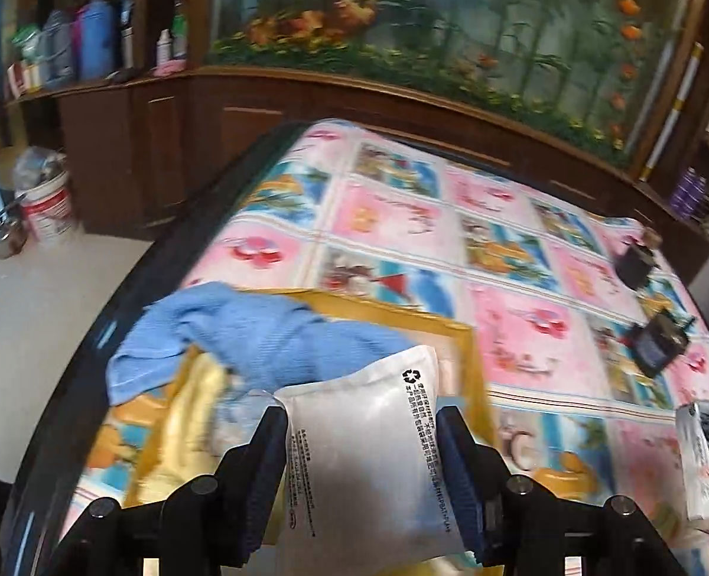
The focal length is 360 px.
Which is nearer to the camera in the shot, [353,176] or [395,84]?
[353,176]

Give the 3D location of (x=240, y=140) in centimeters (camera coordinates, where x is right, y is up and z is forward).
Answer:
(-43.8, 57.9, 128.6)

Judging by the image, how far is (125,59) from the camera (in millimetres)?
1041

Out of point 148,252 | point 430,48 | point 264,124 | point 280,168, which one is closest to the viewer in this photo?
point 148,252

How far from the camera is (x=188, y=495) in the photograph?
66 mm

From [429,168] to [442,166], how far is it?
0.04 m

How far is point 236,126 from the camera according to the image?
1.25m

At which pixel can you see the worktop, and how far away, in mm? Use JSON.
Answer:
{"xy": [498, 241], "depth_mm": 441}

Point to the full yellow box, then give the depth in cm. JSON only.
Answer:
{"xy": [468, 348], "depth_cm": 24.9}

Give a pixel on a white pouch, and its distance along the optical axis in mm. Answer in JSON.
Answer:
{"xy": [368, 466], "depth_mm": 105}

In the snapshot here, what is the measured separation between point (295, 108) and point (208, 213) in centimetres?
100.4

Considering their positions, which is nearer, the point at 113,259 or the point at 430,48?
the point at 430,48

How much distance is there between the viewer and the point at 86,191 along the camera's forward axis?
127.3 cm

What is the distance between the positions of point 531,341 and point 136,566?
345 mm

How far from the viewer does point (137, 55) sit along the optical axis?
1024 mm

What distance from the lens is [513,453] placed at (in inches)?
9.04

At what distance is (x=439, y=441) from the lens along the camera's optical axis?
0.11m

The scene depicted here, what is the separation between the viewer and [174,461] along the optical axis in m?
0.15

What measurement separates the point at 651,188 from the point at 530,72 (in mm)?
790

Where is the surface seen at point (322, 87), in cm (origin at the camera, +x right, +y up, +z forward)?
(-11.4, 70.7, 113.8)
